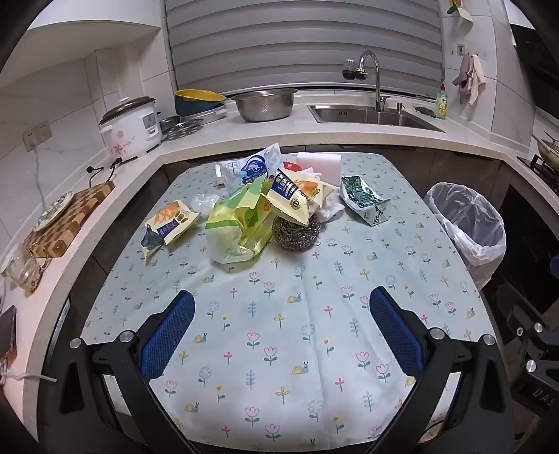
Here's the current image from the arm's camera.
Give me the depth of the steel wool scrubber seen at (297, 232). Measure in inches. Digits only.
12.9
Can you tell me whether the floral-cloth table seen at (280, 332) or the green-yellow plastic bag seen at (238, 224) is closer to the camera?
floral-cloth table
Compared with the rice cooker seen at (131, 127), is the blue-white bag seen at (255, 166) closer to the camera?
yes
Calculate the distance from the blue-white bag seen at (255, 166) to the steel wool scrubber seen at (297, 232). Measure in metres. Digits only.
0.148
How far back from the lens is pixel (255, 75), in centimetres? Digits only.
96.5
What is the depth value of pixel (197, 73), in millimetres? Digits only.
929
